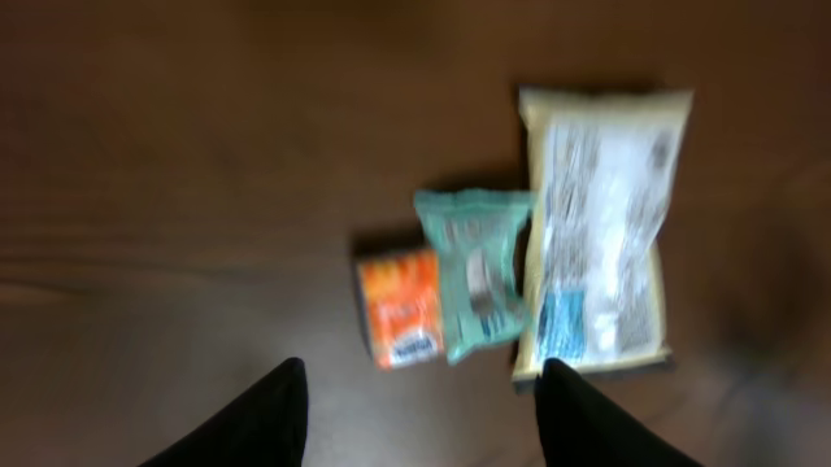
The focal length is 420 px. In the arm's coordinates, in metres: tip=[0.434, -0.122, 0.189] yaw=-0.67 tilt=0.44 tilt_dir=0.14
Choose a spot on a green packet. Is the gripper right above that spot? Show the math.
Green packet: pixel (474, 219)
Going straight down, the gripper lands at: (324, 241)
Gap right in the image ~ 0.097 m
Gap up in the image ~ 0.016 m
Image right, in the arm's axes = (cos(yaw), sin(yaw)) = (cos(-0.67), sin(-0.67)) = (0.784, -0.621)
Image up, in the arm's axes = (-sin(yaw), cos(yaw)) = (0.621, 0.784)
Move = gap right * image right + gap up * image up = 0.097 * (0.784, -0.621) + 0.016 * (0.621, 0.784) = (0.086, -0.048) m
New position = tip + move = (0.434, -0.122) + (0.086, -0.048) = (0.520, -0.170) m
Length of the move = sqrt(0.086**2 + (-0.048)**2) = 0.098 m
Lined up (within 0.02 m)? 0.098 >= 0.02, so no
